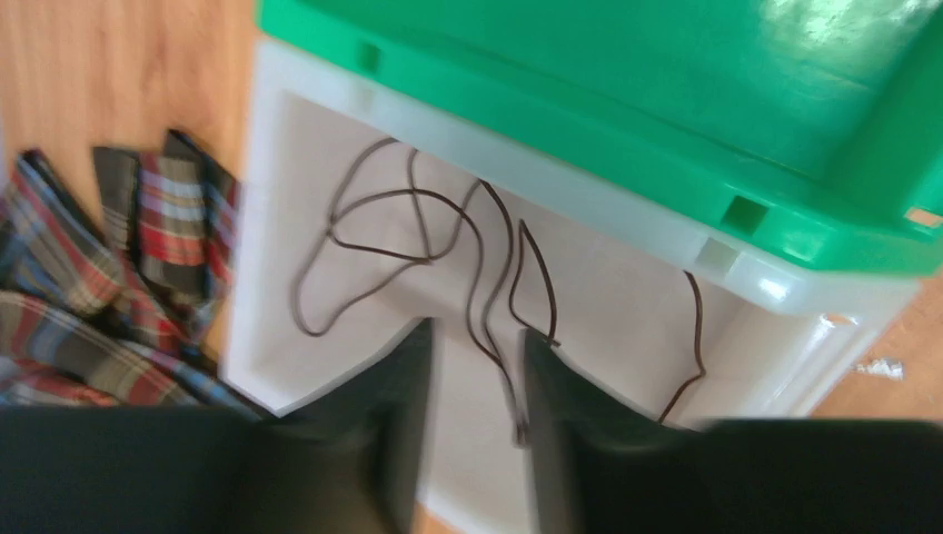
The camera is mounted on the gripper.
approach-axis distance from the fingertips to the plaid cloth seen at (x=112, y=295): 4 in.
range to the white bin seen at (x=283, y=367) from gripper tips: 3 in.
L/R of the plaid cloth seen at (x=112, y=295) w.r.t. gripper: Left.
